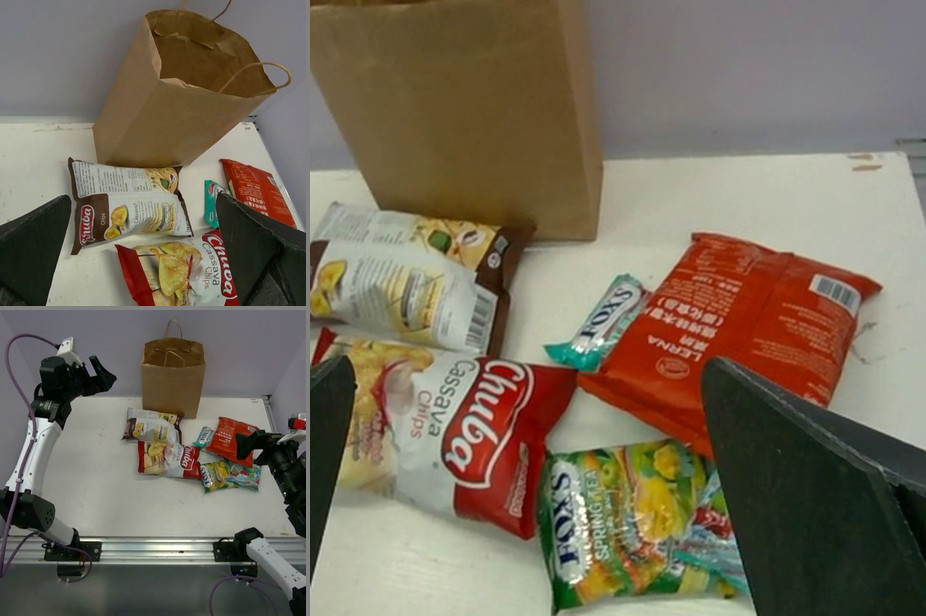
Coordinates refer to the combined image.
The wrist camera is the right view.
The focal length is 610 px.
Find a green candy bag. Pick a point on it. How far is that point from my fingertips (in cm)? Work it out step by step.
Where the fingertips would meet: at (526, 371), depth ≈ 14.9 cm
Green candy bag: at (644, 519), depth ≈ 48.5 cm
Ahead = object depth - fingertip depth = 48.5 - 14.9 = 33.6 cm
Right of the fingertips ≈ 9.1 cm
Down from the fingertips ≈ 15.9 cm
Total distance = sqrt(ahead^2 + right^2 + down^2) = sqrt(33.6^2 + 9.1^2 + 15.9^2) = 38.3 cm
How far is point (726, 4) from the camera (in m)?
0.627
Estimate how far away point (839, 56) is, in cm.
65.4
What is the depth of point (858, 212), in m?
0.662
